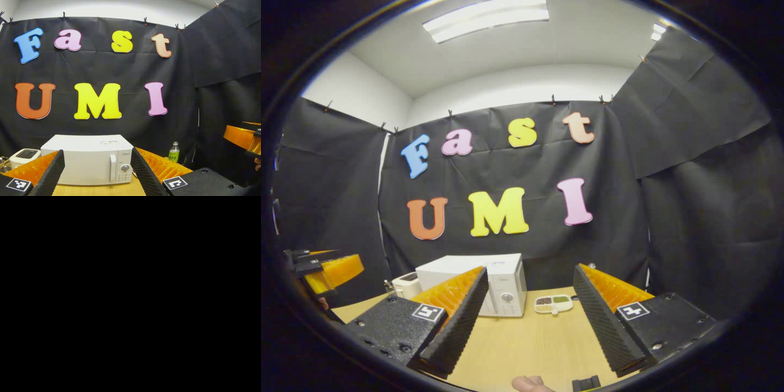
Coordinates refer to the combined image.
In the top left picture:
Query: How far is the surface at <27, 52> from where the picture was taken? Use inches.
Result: Around 30.3in.
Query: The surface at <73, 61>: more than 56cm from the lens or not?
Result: Yes.
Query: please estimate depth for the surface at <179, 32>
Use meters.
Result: Around 1.244m.
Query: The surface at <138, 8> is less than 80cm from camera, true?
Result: No.
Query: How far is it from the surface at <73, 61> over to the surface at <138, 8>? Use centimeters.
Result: Around 135.7cm.
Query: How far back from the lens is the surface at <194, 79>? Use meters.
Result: Around 1.139m.
